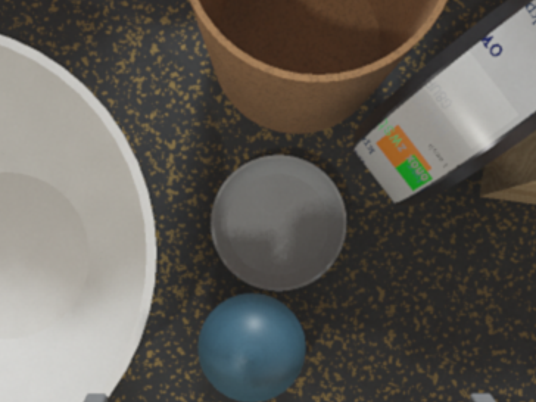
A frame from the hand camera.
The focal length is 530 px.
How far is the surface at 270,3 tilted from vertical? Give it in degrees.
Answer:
90°
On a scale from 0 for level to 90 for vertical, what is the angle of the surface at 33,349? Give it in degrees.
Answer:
48°
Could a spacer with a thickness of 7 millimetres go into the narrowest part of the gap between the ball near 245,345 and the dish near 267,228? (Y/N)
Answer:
N
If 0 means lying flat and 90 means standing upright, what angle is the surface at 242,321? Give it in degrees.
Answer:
37°
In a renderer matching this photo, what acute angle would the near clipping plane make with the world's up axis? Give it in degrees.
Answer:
84°
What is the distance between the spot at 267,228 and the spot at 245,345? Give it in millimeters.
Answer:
60 millimetres
